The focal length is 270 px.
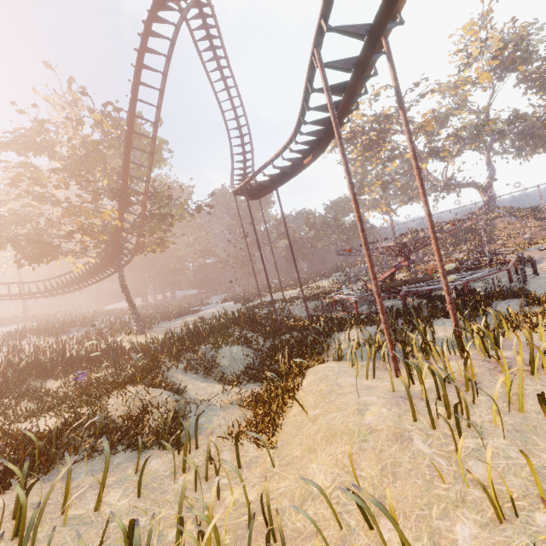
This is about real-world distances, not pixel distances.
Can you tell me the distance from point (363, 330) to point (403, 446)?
9.22 meters

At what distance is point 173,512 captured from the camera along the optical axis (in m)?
4.85

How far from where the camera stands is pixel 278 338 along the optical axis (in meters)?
15.0

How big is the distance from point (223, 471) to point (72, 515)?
266cm

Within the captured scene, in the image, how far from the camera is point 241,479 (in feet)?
14.6

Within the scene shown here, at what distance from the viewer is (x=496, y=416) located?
4.50m

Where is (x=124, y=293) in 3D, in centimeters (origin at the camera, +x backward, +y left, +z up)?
(-2383, 1292, -175)

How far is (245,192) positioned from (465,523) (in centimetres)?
1649

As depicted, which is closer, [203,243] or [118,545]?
[118,545]

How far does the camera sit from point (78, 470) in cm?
567

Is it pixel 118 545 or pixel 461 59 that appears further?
pixel 461 59

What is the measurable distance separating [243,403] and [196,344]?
4.88m

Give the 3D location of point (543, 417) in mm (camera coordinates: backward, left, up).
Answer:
(-4605, -4555, -2439)

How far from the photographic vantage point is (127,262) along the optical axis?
2339 centimetres

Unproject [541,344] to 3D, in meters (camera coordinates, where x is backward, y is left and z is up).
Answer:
(-7.93, -7.80, -2.07)

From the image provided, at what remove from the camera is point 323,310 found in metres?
21.7

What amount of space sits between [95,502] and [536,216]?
53583 millimetres

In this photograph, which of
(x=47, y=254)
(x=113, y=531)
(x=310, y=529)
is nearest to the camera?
(x=310, y=529)

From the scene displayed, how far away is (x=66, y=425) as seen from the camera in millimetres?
6617

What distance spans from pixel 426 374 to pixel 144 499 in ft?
22.8

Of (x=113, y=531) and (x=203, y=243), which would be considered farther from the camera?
(x=203, y=243)

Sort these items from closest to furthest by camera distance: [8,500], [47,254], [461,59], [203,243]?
1. [8,500]
2. [47,254]
3. [461,59]
4. [203,243]

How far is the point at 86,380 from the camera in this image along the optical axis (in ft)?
37.9
